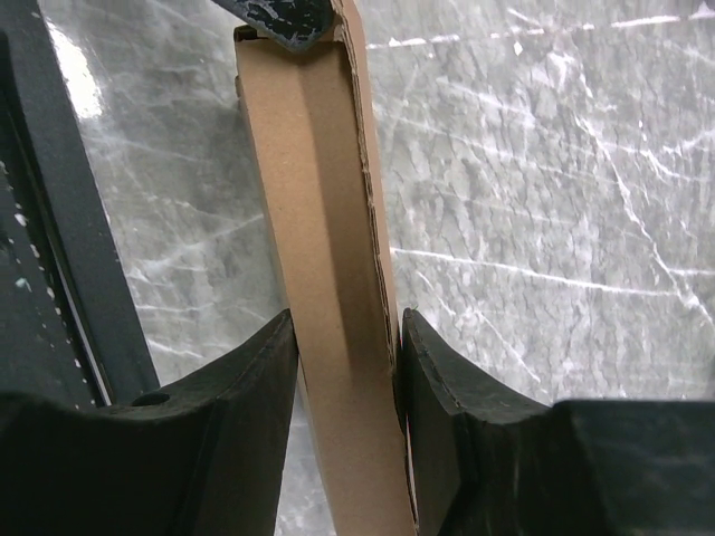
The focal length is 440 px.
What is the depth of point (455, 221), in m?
0.292
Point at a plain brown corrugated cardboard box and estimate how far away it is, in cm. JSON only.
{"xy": [306, 101], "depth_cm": 11.6}
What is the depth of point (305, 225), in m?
0.125
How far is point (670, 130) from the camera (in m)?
0.333
